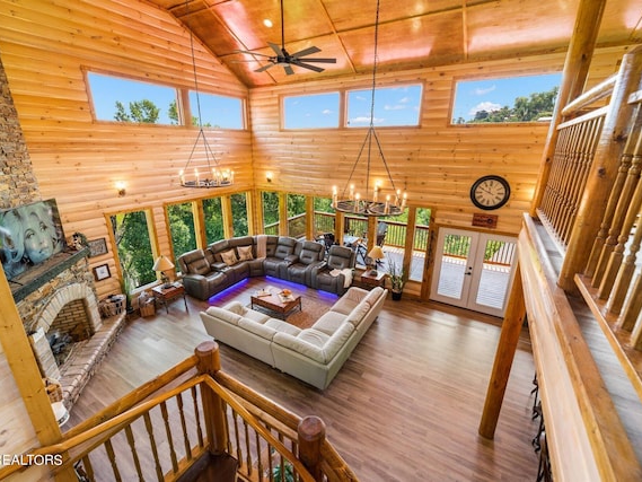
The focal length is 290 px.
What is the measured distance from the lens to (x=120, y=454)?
3477 millimetres

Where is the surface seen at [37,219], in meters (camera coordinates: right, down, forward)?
(-4.44, -0.33, 4.50)

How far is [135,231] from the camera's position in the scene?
7.66m

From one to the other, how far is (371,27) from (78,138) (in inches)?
232

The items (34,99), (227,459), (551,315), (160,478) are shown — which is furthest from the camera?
(34,99)

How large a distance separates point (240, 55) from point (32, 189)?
17.0 ft

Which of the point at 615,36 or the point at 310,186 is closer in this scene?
the point at 615,36

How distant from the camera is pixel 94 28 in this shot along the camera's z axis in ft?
17.2

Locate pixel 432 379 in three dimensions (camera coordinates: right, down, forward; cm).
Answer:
(181, 225, 465)

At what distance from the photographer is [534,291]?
2129 millimetres

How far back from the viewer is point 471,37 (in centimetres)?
510

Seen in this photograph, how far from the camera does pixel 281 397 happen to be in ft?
14.0

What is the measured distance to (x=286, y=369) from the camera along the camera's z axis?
14.9 ft

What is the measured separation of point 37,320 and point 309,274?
5.12 m

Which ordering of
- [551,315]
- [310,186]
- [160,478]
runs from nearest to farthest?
[551,315]
[160,478]
[310,186]

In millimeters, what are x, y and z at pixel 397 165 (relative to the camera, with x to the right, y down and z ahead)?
(1805, -1772, 6758)

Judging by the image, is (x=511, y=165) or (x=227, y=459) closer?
(x=227, y=459)

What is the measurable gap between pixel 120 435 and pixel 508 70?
27.8 feet

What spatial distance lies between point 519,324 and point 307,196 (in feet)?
20.3

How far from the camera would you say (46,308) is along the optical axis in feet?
14.4

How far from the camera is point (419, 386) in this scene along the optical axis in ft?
14.8

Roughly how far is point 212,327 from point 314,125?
220 inches
